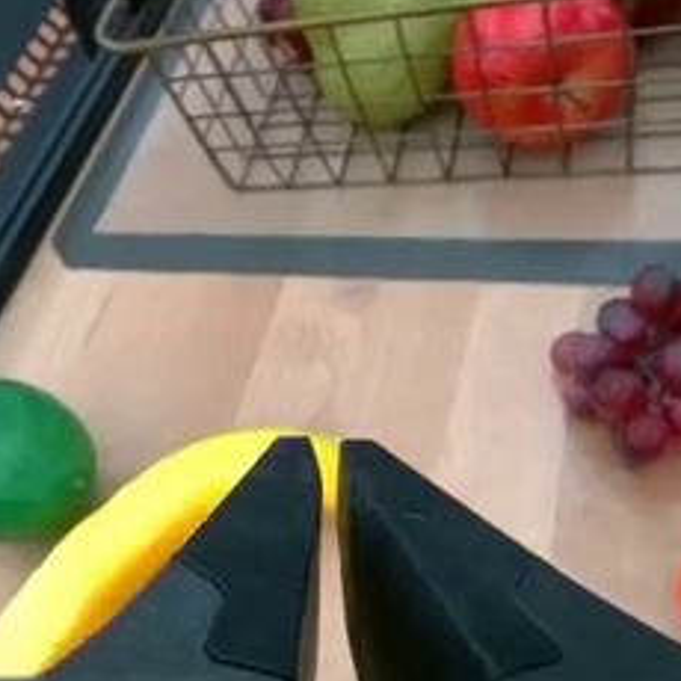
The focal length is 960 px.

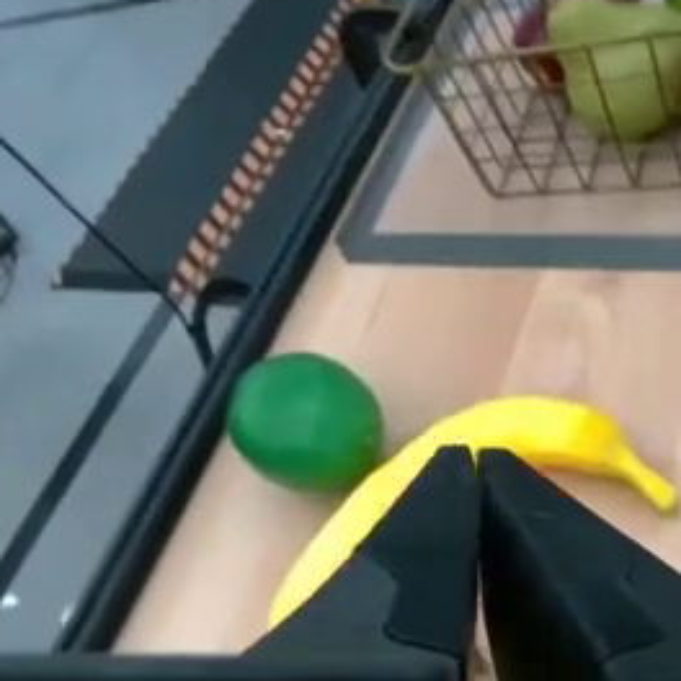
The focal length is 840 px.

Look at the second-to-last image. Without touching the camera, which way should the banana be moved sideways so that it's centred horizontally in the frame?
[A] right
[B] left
[A] right
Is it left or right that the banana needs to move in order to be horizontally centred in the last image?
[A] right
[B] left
[B] left
